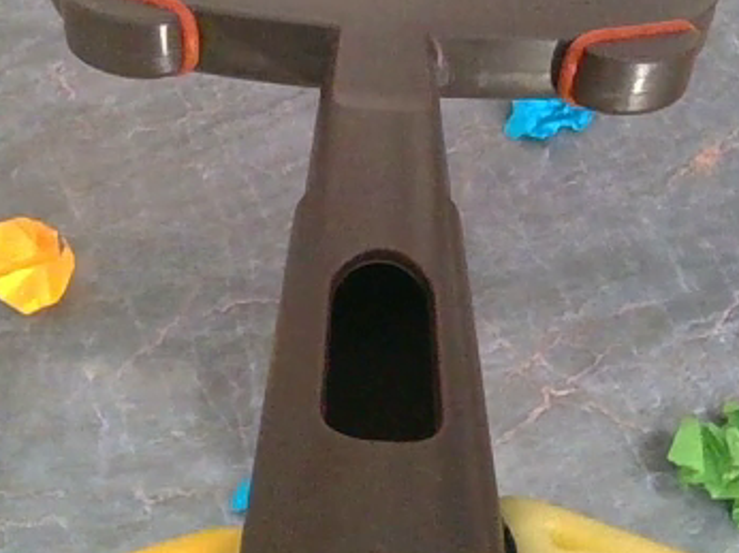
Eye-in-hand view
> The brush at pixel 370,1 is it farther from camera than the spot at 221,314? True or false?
False
